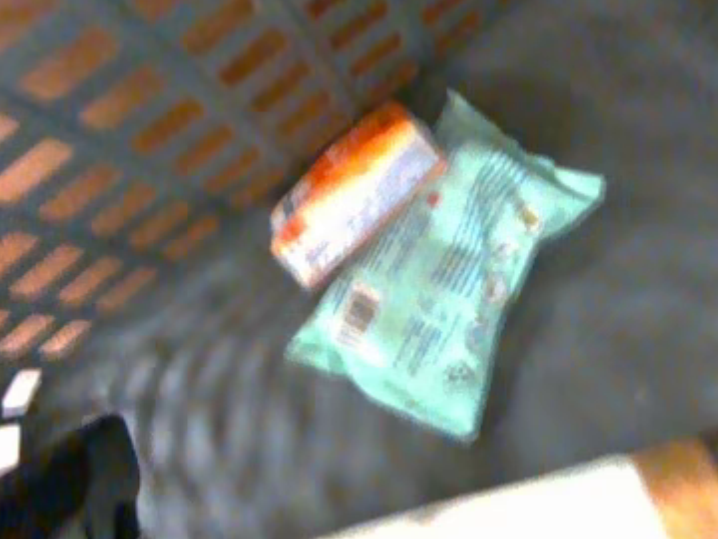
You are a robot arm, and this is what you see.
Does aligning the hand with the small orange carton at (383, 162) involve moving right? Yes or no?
No
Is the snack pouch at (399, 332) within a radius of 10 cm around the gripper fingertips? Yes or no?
No
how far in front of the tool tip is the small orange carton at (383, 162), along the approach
16.1 cm
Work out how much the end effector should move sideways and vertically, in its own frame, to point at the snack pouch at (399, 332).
Left by 1.7 cm, then down by 8.1 cm
